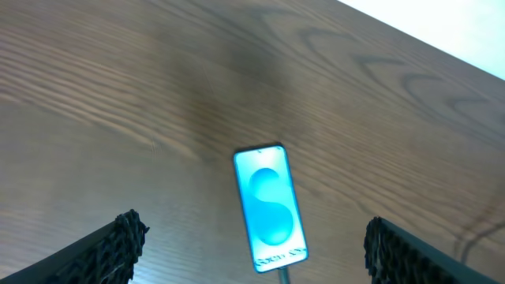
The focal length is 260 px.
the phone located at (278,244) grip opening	0.074 meters
